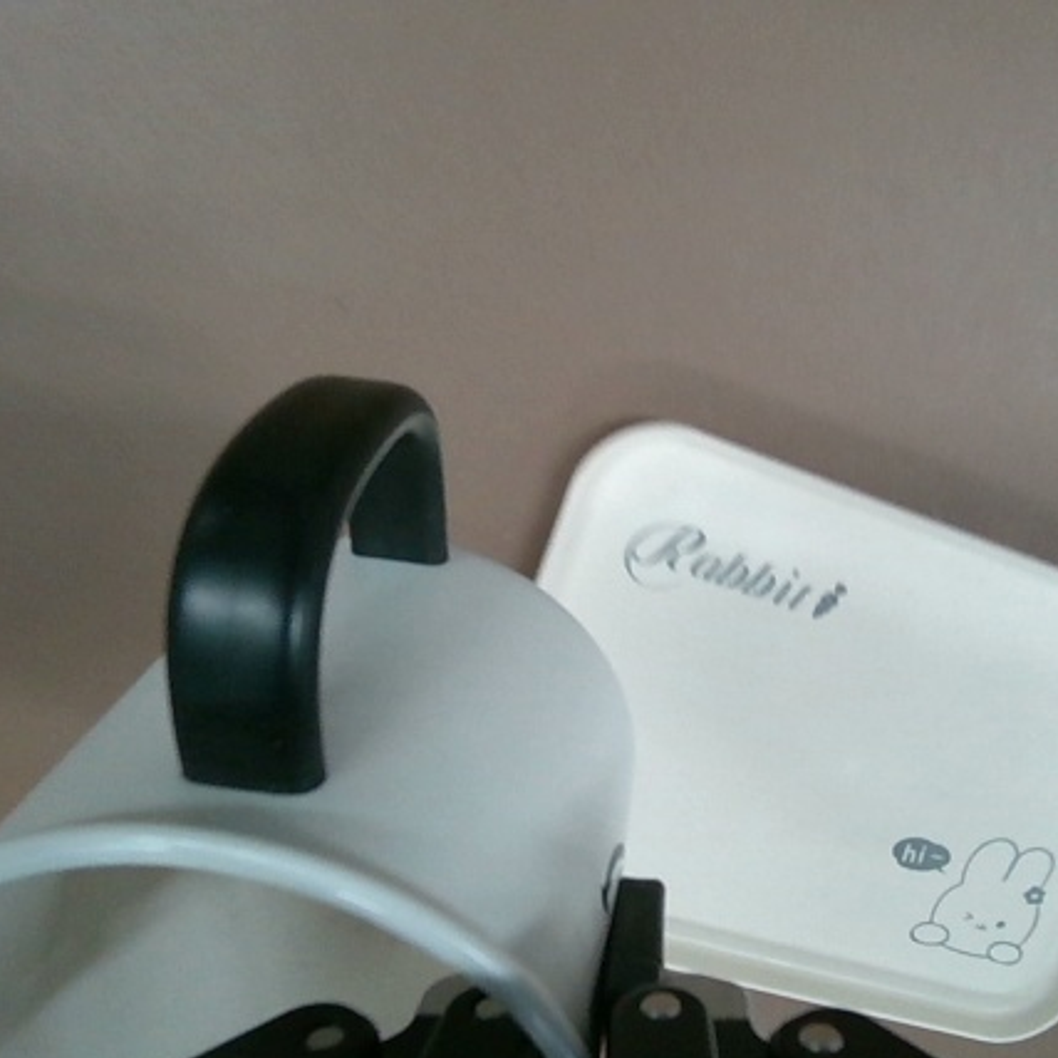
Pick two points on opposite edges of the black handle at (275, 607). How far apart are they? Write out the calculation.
Physical size ~ 5.4 cm
Endpoints: (183, 773), (399, 388)
Apparent size = sqrt((399 - 183)**2 + (773 - 388)**2) = 441 px
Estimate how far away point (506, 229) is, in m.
0.32
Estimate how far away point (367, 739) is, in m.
0.12
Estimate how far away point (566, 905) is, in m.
0.12
